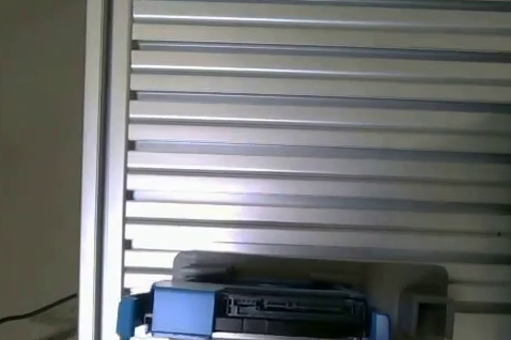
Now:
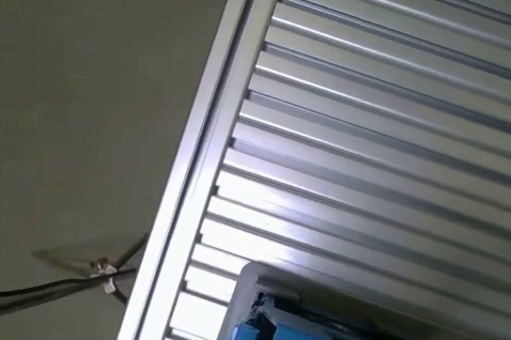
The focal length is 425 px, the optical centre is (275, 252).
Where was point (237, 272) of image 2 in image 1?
[171, 265]
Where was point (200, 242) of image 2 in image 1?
[130, 247]
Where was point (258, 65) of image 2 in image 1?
[134, 65]
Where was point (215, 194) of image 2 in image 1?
[130, 198]
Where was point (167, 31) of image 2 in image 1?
hidden
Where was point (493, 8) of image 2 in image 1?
out of view
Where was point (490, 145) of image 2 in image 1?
[377, 75]
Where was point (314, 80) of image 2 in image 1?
[193, 63]
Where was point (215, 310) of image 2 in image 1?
hidden
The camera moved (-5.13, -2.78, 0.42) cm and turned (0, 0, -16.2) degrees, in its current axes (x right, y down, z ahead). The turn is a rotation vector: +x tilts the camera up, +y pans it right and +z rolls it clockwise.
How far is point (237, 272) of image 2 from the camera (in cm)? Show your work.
Same point in image 1: (171, 265)
Lens distortion: small
Without the rotation = (171, 265) rotated by (0, 0, 16.2) degrees = (172, 235)
Shift in x = 172 - 237 = -65 px
Pixels from centre = 172 - 275 = -103 px
Depth = (focal length * move right - pixels from centre * move ahead) / shift = (425 * (-5.13) - (-103) * 0.42) / (-65) = (-2180.25 - (-43.26)) / (-65) = -2136.99 / (-65) = 32.9 cm
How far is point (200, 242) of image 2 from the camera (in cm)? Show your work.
Same point in image 1: (130, 247)
Lens distortion: small
Without the rotation = (130, 247) rotated by (0, 0, 16.2) degrees = (137, 207)
Shift in x = 137 - 200 = -63 px
Pixels from centre = 137 - 275 = -138 px
Depth = (focal length * move right - pixels from centre * move ahead) / shift = (425 * (-5.13) - (-138) * 0.42) / (-63) = (-2180.25 - (-57.96)) / (-63) = -2122.29 / (-63) = 33.7 cm
